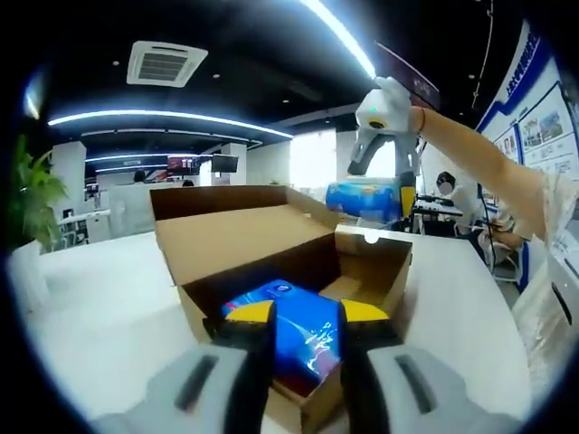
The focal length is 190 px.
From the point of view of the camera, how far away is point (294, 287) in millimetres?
222

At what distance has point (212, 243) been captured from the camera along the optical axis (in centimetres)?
22.8

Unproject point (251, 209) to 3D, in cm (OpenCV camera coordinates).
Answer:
(-9.9, -2.2, 36.4)

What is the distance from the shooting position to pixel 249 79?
7.744 feet

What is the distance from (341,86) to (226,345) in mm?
3801

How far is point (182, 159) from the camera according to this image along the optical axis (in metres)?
2.713

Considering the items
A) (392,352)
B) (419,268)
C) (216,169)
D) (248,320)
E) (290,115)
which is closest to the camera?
(392,352)

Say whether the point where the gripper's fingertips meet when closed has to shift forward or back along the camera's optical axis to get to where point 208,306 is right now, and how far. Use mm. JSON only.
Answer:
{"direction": "forward", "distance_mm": 45}

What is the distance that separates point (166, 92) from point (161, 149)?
129.02 inches

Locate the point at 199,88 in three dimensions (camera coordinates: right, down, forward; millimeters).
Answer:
(-1708, -2183, 2243)

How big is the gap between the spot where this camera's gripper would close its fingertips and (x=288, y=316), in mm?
57

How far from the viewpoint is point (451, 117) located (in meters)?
2.916

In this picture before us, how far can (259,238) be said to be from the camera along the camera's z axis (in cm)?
27.6

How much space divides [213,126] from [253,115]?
3.847 feet

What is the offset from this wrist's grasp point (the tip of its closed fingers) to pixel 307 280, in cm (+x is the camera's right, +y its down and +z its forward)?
(1.0, 5.0, 18.4)

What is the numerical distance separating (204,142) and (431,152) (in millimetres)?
6366

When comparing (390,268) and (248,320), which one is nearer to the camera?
(248,320)

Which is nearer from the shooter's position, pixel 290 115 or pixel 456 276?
pixel 456 276

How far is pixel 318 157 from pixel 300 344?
5.191 meters

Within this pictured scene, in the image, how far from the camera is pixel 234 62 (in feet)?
6.020

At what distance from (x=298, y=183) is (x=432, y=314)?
526.2 centimetres

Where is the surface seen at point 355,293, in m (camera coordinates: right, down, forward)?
(0.091, 0.125, 0.303)

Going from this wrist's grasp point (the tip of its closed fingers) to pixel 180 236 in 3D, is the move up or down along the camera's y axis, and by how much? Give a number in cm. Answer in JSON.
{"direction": "up", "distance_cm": 2.9}

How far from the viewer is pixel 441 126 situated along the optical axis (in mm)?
245

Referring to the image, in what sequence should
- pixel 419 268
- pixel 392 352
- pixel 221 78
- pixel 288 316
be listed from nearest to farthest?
pixel 392 352, pixel 288 316, pixel 419 268, pixel 221 78

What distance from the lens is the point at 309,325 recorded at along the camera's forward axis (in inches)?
5.93

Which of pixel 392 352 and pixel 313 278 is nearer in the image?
pixel 392 352
